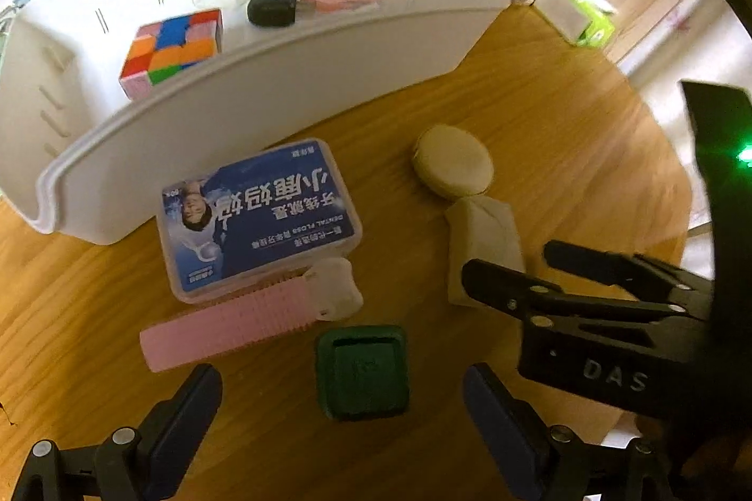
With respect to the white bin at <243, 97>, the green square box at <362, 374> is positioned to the right in the frame.
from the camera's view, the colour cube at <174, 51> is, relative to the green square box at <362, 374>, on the left.
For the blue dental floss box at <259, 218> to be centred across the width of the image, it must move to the right.
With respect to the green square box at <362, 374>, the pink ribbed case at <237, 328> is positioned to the left in the frame.
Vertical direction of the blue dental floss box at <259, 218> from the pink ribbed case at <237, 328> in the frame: up
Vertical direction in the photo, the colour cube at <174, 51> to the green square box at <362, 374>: down.
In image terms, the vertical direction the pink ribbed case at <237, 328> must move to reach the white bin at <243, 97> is up.
